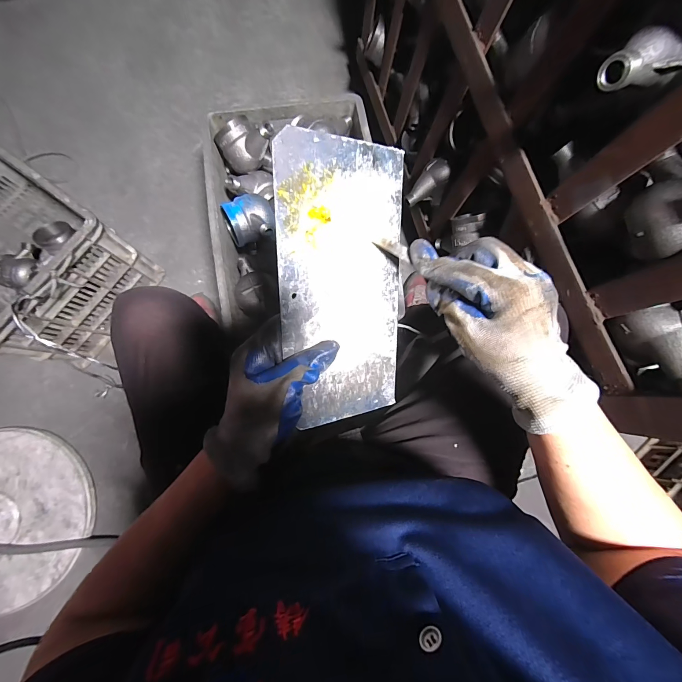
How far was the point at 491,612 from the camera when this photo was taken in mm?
155

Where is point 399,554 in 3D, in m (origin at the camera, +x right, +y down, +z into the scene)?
(0.037, 0.135, 0.194)

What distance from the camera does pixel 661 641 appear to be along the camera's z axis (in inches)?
5.70

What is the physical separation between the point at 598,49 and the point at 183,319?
52.0 cm

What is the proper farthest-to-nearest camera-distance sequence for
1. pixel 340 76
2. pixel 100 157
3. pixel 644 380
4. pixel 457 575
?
pixel 340 76
pixel 100 157
pixel 644 380
pixel 457 575

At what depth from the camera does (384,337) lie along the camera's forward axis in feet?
0.984

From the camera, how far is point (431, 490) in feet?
0.797

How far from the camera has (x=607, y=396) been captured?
38.5 cm

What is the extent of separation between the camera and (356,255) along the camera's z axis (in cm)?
26.6

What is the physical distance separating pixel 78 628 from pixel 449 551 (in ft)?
0.832

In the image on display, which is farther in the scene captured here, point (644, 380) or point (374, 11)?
point (374, 11)

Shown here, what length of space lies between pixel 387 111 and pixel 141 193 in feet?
2.235

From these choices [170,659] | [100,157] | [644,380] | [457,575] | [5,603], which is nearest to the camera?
[170,659]

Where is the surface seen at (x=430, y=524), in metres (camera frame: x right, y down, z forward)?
(0.060, 0.123, 0.206)

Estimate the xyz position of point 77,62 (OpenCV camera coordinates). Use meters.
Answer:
(-0.740, -0.784, 0.864)

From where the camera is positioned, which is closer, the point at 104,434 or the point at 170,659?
the point at 170,659

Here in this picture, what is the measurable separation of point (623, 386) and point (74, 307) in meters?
0.926

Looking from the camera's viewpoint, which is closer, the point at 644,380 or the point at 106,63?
the point at 644,380

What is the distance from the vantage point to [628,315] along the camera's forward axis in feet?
1.127

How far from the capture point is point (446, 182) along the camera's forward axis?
0.603m

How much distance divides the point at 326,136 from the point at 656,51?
0.878ft

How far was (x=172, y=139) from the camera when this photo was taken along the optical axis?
34.51 inches

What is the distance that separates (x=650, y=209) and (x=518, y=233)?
0.187 m
